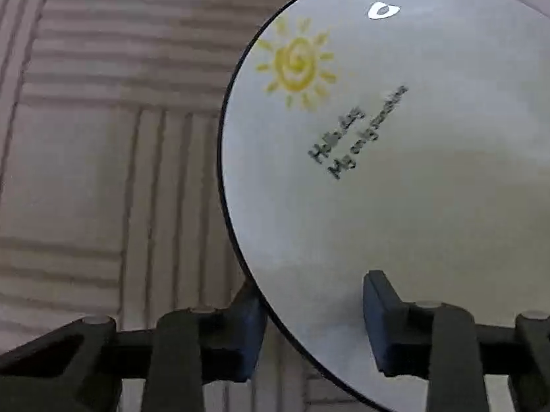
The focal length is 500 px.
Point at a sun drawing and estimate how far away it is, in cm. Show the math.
Position in the image: (300, 69)
Edge pixels: (296, 22), (296, 101)
Span in pixels = 101 - 22 = 79 px
True span ~ 2.8 cm
Distance = focal length * true span / span in pixels = 500 * 2.8 / 79 = 17.7 cm
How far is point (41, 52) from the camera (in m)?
0.195
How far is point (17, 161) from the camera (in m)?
0.180
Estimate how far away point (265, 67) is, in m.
0.162
